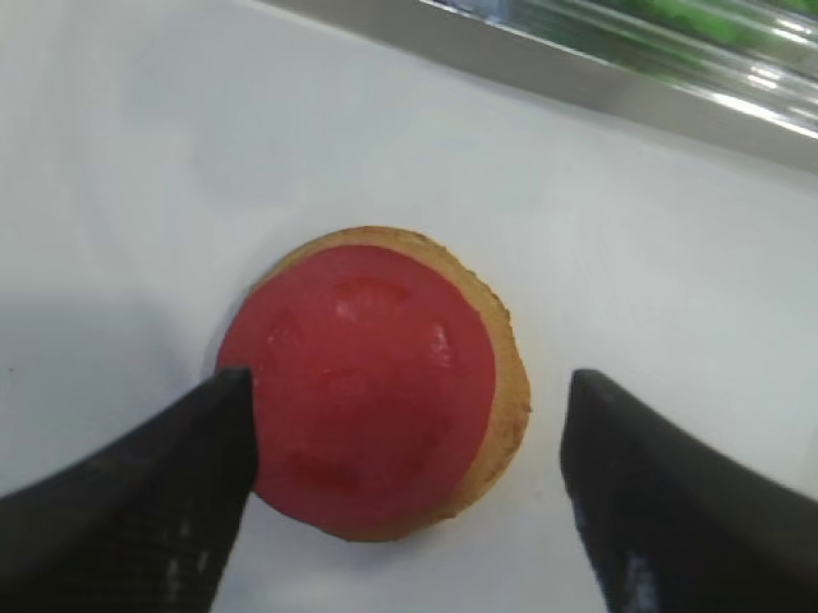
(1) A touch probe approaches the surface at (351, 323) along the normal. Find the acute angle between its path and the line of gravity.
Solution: 20°
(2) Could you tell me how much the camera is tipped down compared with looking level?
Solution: 87°
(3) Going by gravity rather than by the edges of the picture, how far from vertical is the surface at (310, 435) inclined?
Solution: 79°
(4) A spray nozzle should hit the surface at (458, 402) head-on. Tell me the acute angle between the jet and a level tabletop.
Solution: 61°
